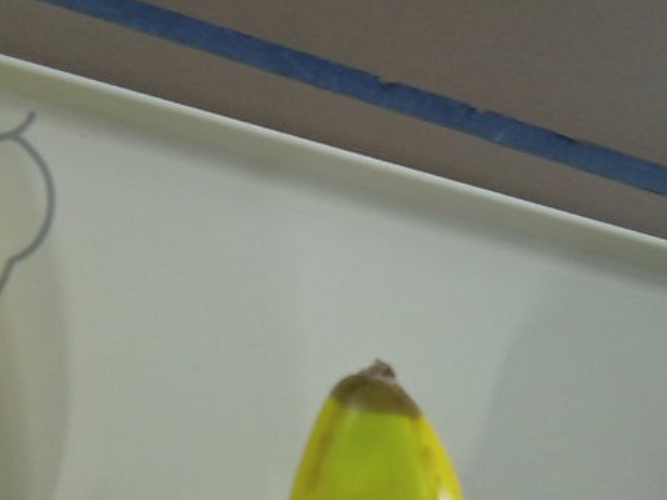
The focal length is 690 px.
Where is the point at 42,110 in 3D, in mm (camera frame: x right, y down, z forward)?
(-89, -43, 210)

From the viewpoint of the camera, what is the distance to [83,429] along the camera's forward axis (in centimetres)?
19.6

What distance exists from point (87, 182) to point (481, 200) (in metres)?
0.119

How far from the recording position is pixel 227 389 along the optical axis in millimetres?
201

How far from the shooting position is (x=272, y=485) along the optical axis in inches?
7.77

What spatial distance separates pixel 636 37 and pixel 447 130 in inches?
2.79

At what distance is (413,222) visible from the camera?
0.213m

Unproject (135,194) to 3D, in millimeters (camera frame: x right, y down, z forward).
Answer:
(-60, -17, 208)

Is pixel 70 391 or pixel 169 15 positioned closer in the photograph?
pixel 70 391

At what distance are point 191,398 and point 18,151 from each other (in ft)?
0.300

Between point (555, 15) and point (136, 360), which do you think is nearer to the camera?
point (136, 360)

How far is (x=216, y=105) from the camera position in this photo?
0.216 metres

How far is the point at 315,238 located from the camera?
0.210 meters

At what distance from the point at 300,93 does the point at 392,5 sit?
0.042 m

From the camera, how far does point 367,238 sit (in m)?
0.212

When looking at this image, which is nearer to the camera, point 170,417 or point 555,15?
point 170,417

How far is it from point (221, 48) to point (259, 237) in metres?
0.062

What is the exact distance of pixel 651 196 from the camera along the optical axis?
22.2cm

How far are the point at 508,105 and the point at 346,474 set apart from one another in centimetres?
14.1

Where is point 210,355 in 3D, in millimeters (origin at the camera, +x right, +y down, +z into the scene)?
(-36, 31, 202)

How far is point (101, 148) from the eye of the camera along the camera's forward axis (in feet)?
0.688
